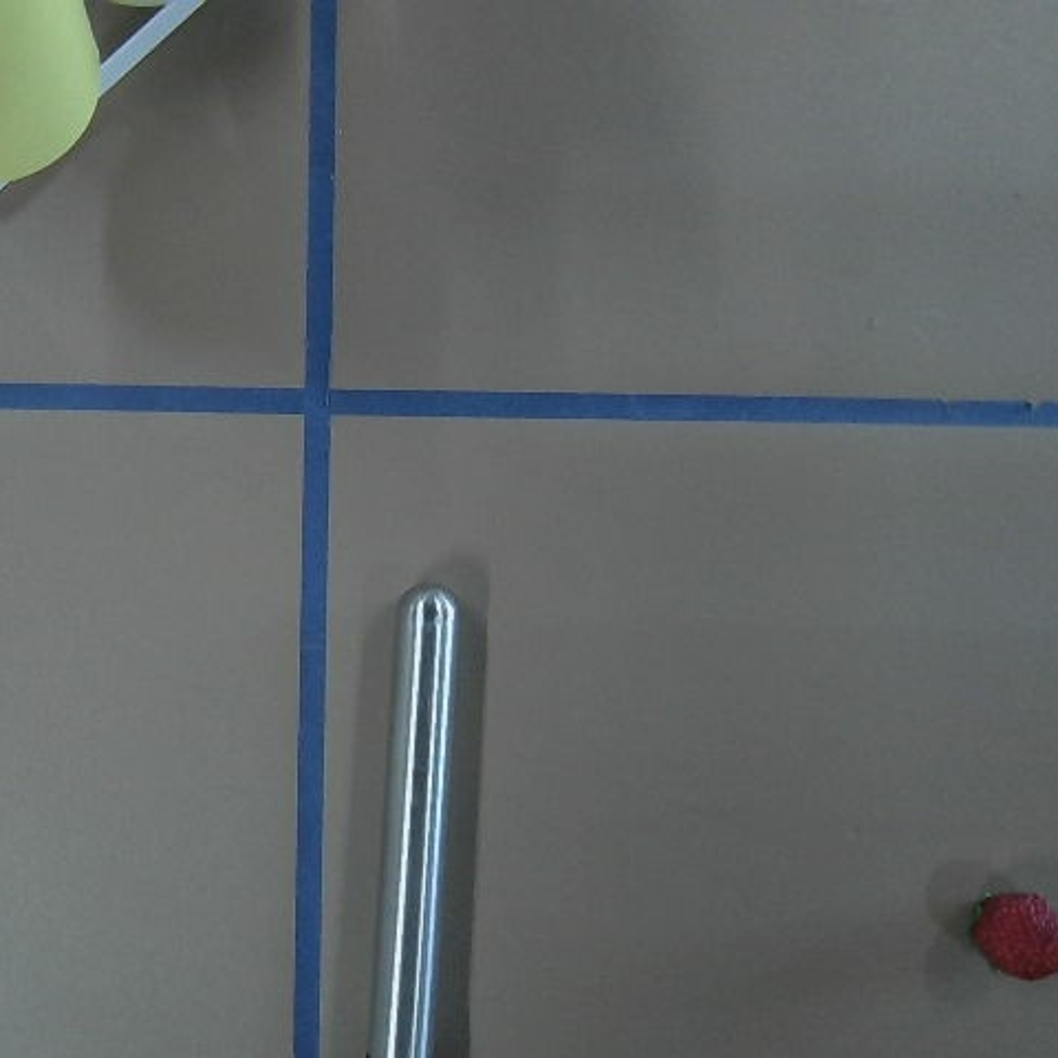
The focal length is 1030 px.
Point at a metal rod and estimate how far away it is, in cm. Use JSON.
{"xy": [424, 693], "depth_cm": 37.0}
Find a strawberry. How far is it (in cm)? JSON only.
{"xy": [1023, 935], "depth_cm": 36.1}
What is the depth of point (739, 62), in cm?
37.8
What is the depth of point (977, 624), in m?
0.38
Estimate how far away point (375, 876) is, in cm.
38.7
